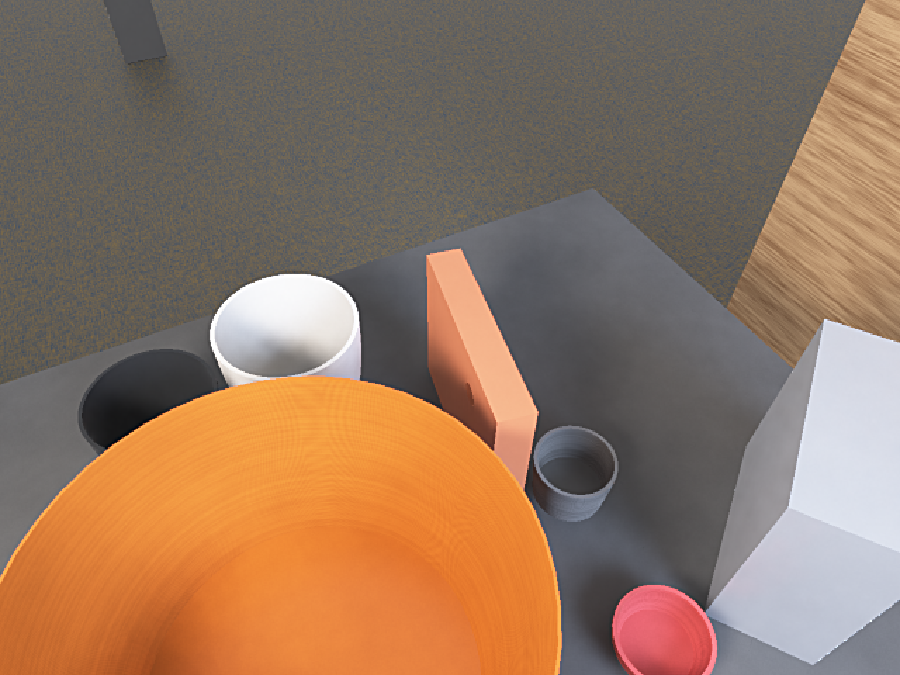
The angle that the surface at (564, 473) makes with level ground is 0°.
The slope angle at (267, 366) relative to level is 73°.
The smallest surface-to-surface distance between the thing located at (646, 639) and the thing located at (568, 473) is 2.0 inches.
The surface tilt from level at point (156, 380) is 86°.
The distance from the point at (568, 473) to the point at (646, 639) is 4.1 inches.
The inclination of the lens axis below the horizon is 48°.
